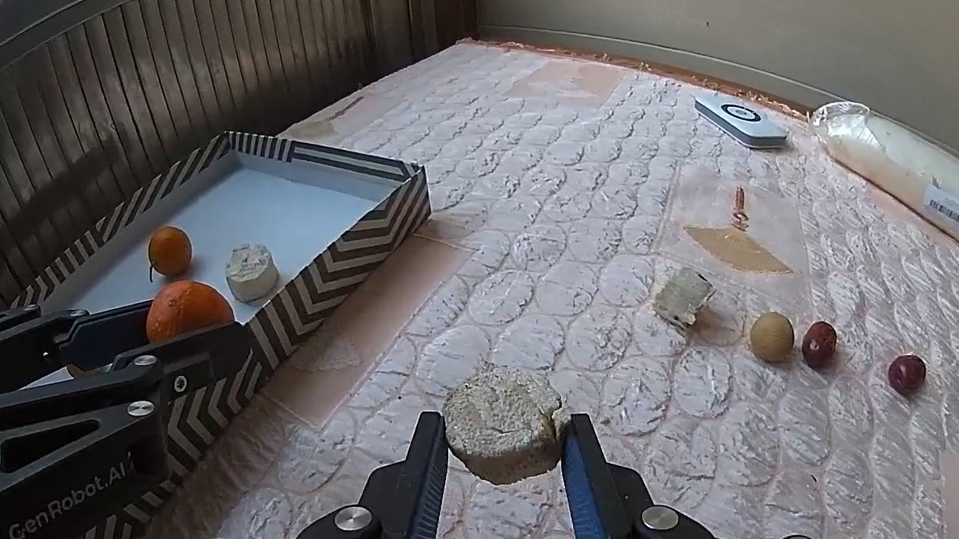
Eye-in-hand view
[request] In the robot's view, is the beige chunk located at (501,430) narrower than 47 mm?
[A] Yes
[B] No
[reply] A
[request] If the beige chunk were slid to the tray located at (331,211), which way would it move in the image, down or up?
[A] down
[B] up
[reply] B
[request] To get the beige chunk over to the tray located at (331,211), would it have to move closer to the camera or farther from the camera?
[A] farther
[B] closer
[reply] A
